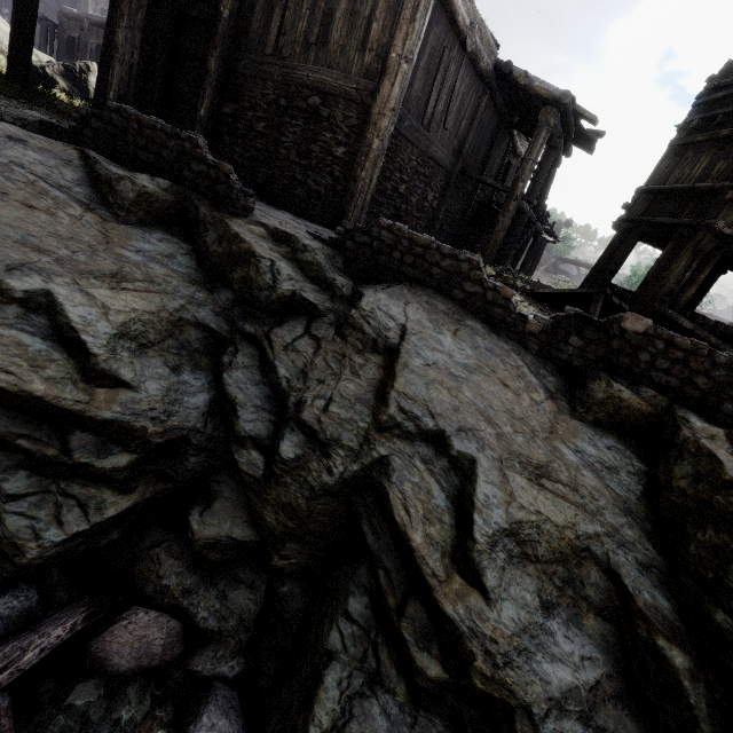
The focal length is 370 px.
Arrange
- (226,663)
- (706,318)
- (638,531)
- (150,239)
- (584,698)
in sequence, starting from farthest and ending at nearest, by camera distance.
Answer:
(706,318) > (150,239) > (226,663) > (638,531) > (584,698)

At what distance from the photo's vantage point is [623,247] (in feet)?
36.4

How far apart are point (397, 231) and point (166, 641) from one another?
623 cm

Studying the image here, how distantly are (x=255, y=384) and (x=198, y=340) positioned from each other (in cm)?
113

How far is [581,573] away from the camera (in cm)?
386

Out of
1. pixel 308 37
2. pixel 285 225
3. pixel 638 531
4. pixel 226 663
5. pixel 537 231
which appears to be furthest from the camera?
pixel 537 231

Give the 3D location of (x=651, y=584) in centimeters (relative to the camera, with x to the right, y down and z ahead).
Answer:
(294, 225, 379)

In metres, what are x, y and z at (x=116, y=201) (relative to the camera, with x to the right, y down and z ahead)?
(-3.56, -2.35, 5.21)

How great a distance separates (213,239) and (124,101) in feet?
16.9

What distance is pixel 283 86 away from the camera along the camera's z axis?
8.42 m

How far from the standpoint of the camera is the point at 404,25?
22.6ft

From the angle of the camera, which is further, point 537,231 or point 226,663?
point 537,231

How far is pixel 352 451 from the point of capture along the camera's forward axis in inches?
170

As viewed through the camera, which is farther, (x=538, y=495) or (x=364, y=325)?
(x=364, y=325)

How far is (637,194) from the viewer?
11.3 m

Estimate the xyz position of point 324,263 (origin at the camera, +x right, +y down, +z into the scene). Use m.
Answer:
(-0.67, -1.63, 5.84)

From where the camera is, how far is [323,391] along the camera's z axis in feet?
15.5

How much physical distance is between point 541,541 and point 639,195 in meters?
12.2

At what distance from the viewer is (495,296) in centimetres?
541

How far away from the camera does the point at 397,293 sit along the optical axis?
5.57 meters

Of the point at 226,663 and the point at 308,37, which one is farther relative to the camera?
the point at 308,37

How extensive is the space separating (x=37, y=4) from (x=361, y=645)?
616 inches

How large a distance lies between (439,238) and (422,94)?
5279 mm
